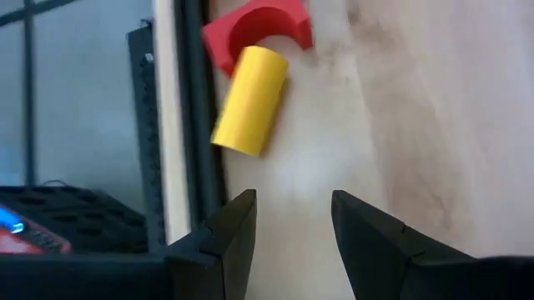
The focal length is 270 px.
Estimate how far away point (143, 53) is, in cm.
53.7
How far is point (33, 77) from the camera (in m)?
1.42
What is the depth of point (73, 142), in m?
1.30
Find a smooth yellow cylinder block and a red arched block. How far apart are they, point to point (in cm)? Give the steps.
Smooth yellow cylinder block: pixel (245, 121), depth ≈ 15.3 cm
Red arched block: pixel (265, 17), depth ≈ 16.6 cm
Difference across the image ≈ 6.6 cm
Depth difference = 16.6 - 15.3 = 1.3 cm
Distance = √(difference across the image² + depth difference²) = √(6.6² + 1.3²) = 6.7 cm
